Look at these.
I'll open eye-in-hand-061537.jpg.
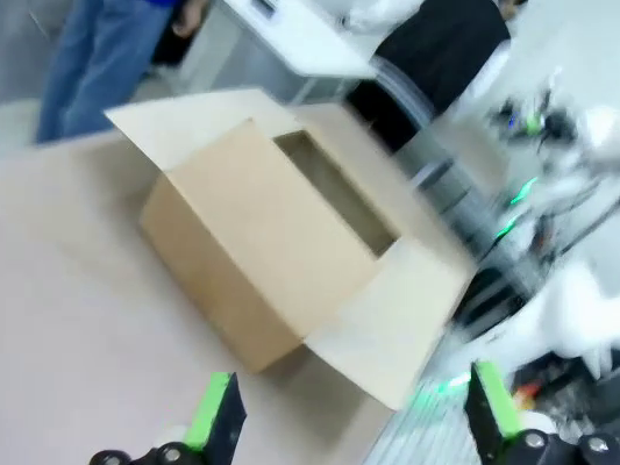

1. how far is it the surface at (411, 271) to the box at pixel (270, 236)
Somewhere around 28.3 cm.
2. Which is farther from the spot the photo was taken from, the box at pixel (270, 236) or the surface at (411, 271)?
The farther one is the surface at (411, 271).
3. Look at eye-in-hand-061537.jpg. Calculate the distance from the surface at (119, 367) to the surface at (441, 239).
Around 90.4 cm, point to point.
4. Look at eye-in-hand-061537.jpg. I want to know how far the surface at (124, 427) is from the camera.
Roughly 36.0 cm from the viewpoint.
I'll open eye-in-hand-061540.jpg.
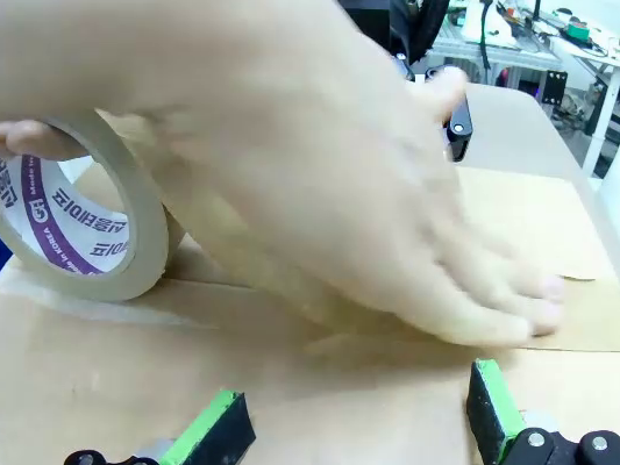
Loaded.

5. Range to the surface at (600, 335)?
16.3 cm from the camera.
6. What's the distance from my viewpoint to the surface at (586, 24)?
It's 145.2 cm away.
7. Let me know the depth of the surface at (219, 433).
Roughly 10.9 cm from the viewpoint.
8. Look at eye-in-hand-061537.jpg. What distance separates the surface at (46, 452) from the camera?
That's 29.3 cm.
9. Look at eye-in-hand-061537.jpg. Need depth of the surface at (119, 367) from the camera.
The depth is 39.7 cm.
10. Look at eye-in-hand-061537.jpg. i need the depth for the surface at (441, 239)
About 110.0 cm from the camera.
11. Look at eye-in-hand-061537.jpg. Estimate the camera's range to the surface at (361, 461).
Depth: 51.1 cm.
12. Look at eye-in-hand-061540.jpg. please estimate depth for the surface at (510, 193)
The camera is 24.6 cm from the surface at (510, 193).
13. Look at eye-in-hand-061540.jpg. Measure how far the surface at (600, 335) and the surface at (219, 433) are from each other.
Somewhere around 17.3 cm.
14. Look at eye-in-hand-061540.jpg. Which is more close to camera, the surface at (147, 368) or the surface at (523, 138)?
It looks like the surface at (147, 368) is nearer.
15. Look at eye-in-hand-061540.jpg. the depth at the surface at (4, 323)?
That's 18.2 cm.
